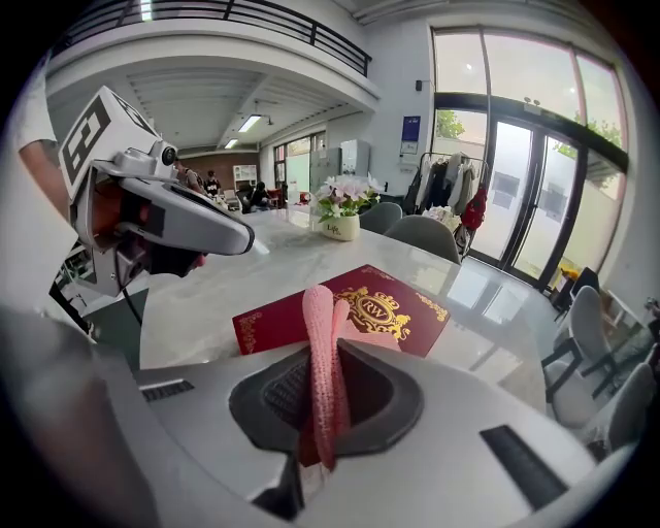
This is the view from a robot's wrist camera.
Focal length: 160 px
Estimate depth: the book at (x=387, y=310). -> Approximately 176 mm.
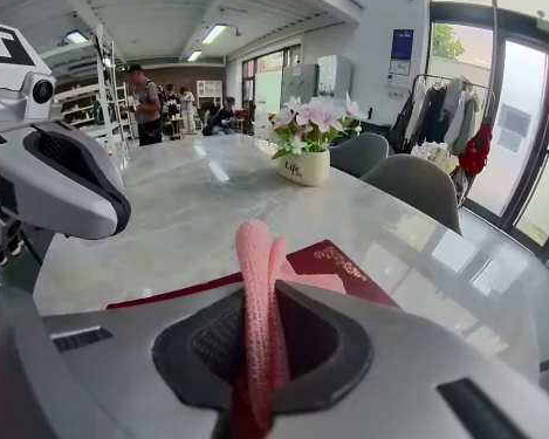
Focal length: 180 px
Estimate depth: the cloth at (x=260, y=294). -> Approximately 90 mm.
